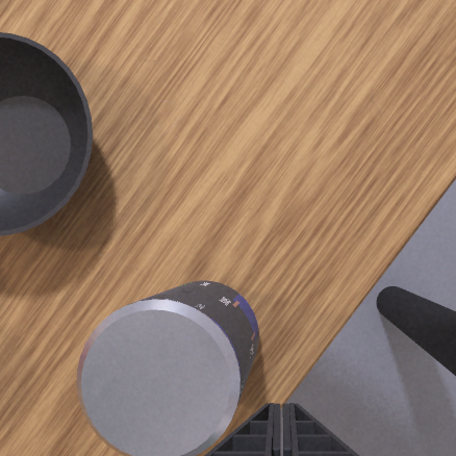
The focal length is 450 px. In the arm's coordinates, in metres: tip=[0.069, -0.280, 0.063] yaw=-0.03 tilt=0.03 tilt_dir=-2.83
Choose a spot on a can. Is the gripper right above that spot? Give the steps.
Can: at (168, 371)
Spot straight below the gripper: (288, 336)
Offset right in the picture ~ -0.051 m
Offset up in the picture ~ 0.007 m (as if seen from straight overhead; perspective puts the point's pixel below the landing spot)
Picture right, in the arm's axes = (cos(yaw), sin(yaw)) = (cos(-0.03), sin(-0.03)) = (1.000, -0.030)
Picture up, in the arm's axes = (-sin(yaw), cos(yaw)) = (0.030, 1.000)
Move = offset right * picture right + offset up * picture up = -0.051 * (1.000, -0.030) + 0.007 * (0.030, 1.000) = (-0.051, 0.009) m
Target = tip + move = (0.069, -0.280) + (-0.051, 0.009) = (0.018, -0.271) m
Distance to move = sqrt((-0.051)**2 + 0.009**2) = 0.052 m
Lined up (within 0.02 m)? 0.052 >= 0.02, so no
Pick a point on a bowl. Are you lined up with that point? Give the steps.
Bowl: at (10, 133)
Spot straight below the gripper: (288, 336)
Offset right in the picture ~ -0.188 m
Offset up in the picture ~ 0.138 m
Picture right, in the arm's axes = (cos(yaw), sin(yaw)) = (cos(-0.03), sin(-0.03)) = (1.000, -0.030)
Picture up, in the arm's axes = (-sin(yaw), cos(yaw)) = (0.030, 1.000)
Move = offset right * picture right + offset up * picture up = -0.188 * (1.000, -0.030) + 0.138 * (0.030, 1.000) = (-0.184, 0.144) m
Target = tip + move = (0.069, -0.280) + (-0.184, 0.144) = (-0.115, -0.136) m
Distance to move = sqrt((-0.184)**2 + 0.144**2) = 0.234 m
Lined up (within 0.02 m)? 0.234 >= 0.02, so no
